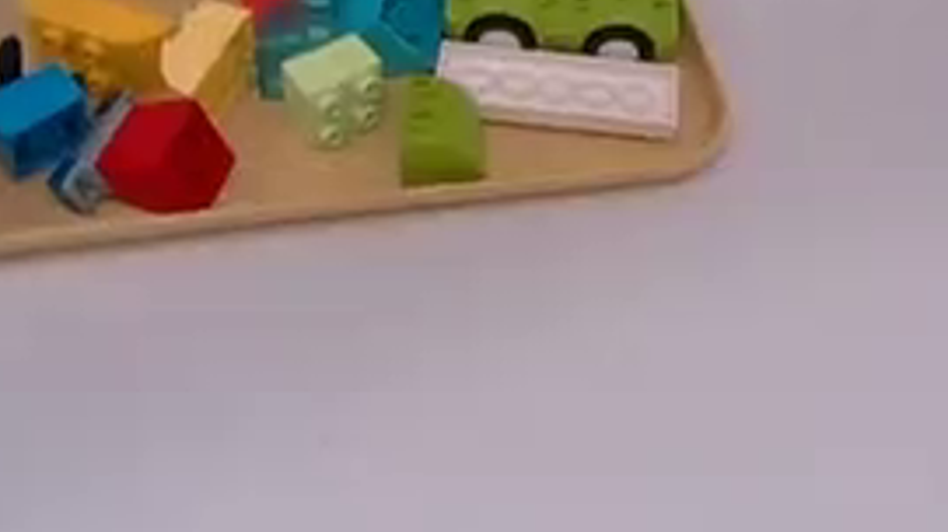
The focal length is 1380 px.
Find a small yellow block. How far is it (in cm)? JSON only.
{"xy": [215, 47], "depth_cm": 51.0}
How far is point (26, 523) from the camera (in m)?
0.411
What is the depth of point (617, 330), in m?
0.481
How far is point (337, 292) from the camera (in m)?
0.480
